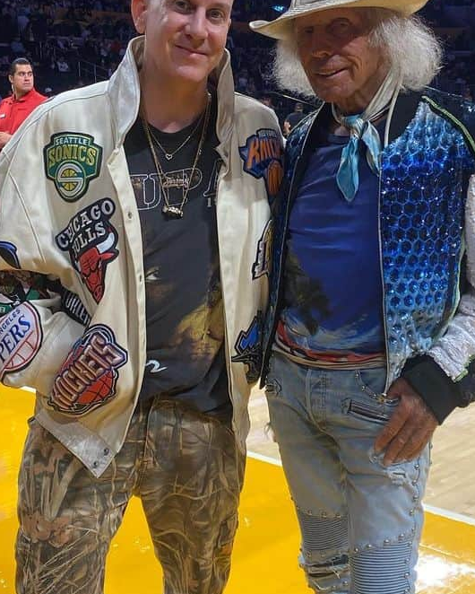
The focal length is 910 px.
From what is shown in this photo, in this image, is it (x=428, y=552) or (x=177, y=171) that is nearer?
(x=177, y=171)

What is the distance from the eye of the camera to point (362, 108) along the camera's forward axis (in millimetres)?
1955

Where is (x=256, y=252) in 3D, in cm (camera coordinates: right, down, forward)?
(4, -10, 206)

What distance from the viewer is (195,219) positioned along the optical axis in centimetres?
202

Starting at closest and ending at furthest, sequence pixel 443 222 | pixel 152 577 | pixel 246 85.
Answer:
pixel 443 222 → pixel 152 577 → pixel 246 85

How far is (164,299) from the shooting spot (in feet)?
6.53

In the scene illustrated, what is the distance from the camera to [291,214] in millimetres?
2007

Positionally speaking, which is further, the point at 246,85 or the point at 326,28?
the point at 246,85

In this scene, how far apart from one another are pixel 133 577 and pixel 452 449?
77.7 inches

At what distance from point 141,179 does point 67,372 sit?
0.45m

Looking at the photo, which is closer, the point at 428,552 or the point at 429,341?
the point at 429,341

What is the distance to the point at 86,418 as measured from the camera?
193 cm

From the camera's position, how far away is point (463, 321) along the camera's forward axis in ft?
6.23

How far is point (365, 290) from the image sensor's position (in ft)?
6.19

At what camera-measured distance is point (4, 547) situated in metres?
3.56

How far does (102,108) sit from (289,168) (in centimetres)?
45

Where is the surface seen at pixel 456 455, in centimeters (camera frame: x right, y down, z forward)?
(108, 78, 450)

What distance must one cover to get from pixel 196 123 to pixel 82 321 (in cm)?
52

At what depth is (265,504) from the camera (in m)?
3.92

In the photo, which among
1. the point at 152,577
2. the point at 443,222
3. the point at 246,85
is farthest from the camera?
the point at 246,85

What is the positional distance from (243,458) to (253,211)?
1.95ft

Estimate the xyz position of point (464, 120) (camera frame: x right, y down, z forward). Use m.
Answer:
(0.46, -0.36, 1.87)

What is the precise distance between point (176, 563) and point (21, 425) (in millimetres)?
2886
